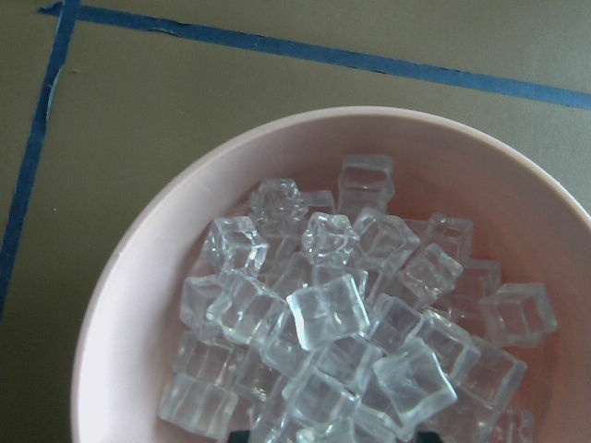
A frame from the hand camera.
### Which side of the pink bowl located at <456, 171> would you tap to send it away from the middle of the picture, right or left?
left

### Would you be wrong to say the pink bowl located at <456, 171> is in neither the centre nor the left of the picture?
no

